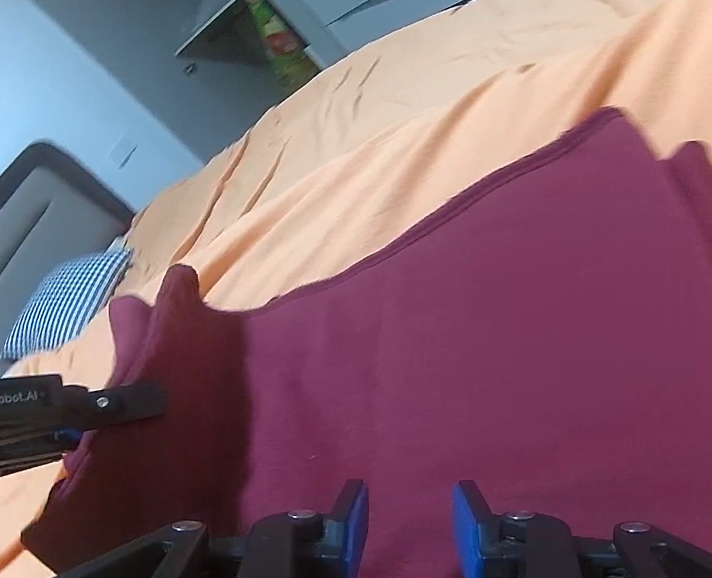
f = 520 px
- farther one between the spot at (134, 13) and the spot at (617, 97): spot at (134, 13)
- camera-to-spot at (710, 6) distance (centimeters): 27.9
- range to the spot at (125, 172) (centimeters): 245.0
